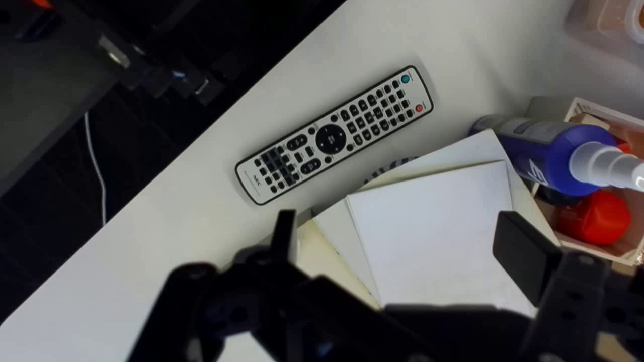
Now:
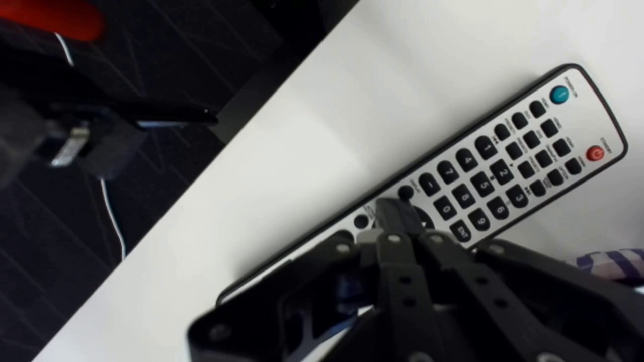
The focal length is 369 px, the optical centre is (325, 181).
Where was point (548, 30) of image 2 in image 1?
[403, 48]
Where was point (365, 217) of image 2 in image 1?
[313, 129]
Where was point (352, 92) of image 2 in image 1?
[311, 67]
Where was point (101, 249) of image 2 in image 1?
[82, 188]
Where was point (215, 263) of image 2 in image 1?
[233, 149]
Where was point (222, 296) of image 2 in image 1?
[237, 166]
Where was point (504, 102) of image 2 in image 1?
[381, 79]
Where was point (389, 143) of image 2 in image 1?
[327, 94]
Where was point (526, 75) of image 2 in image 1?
[392, 68]
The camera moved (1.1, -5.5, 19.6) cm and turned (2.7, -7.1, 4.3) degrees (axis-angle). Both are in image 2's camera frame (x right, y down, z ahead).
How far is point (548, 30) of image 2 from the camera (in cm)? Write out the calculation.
In image 1: (403, 48)
Lens distortion: small
Without the rotation = (403, 48) rotated by (-2.7, 7.1, -4.3) degrees = (441, 56)
Disparity in x = 441 − 548 = -107 px
Pixels from centre = 441 − 325 = 116 px
Depth = (focal length × move right − pixels from centre × move ahead) ÷ disparity = (369 × 1.1 − 116 × 19.6) ÷ (-107) = (405.9 − 2273.6) ÷ (-107) = -1867.7 ÷ (-107) = 17.5 cm
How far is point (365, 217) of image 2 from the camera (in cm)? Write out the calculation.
In image 1: (313, 129)
Lens distortion: small
Without the rotation = (313, 129) rotated by (-2.7, 7.1, -4.3) degrees = (356, 146)
Disparity in y = 146 − 217 = -71 px
Pixels from centre = 146 − 181 = -35 px
Depth = (focal length × move down − pixels from centre × move ahead) ÷ disparity = (369 × (-5.5) − (-35) × 19.6) ÷ (-71) = (-2029.5 − (-686)) ÷ (-71) = -1343.5 ÷ (-71) = 18.9 cm
